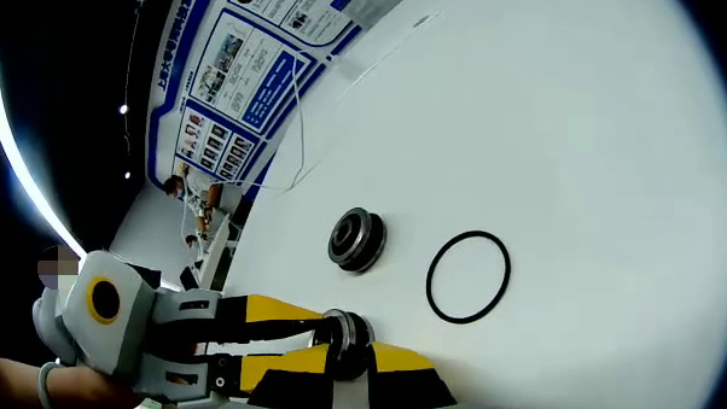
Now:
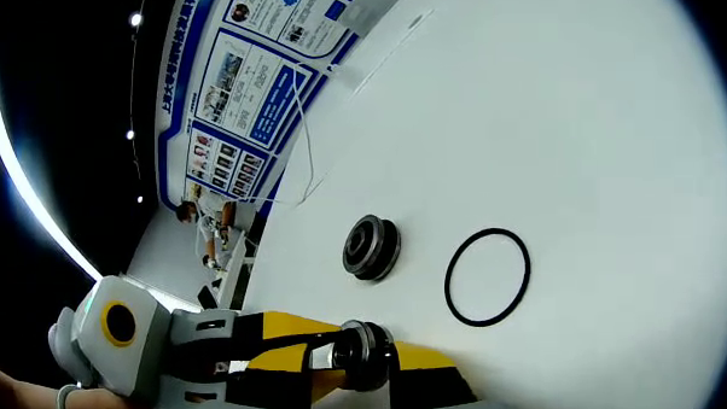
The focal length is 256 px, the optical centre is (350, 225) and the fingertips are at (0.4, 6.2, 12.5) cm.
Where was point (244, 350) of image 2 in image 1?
[227, 332]
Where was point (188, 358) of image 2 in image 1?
[170, 338]
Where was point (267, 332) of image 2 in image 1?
[250, 315]
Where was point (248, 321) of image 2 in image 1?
[231, 303]
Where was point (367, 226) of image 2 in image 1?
[355, 218]
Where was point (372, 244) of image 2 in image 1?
[358, 236]
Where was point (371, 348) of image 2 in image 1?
[352, 338]
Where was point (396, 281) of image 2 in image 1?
[380, 274]
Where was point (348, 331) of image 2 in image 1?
[330, 319]
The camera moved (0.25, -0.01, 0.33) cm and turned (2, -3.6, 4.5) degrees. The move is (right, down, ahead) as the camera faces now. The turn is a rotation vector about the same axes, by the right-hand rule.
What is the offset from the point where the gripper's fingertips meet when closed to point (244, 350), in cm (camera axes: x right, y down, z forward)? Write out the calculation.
In image 1: (227, 332)
Lens distortion: too large to triangulate
Depth ≈ 13.4 cm
Right of the camera ≈ -6.5 cm
Down from the camera ≈ 7.7 cm
From the fingertips = (right, down, depth) − fingertips = (-6.5, 7.7, 13.4) − (0.4, 6.2, 12.5) = (-6.9, 1.5, 0.9) cm
Would closing now pinch that exact spot? no
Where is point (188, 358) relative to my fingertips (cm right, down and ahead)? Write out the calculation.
In image 1: (170, 338)
Lens distortion: too large to triangulate
Depth ≈ 13.5 cm
Right of the camera ≈ -11.3 cm
Down from the camera ≈ 9.4 cm
From the fingertips = (right, down, depth) − fingertips = (-11.3, 9.4, 13.5) − (0.4, 6.2, 12.5) = (-11.7, 3.2, 1.0) cm
Would closing now pinch that exact spot? no
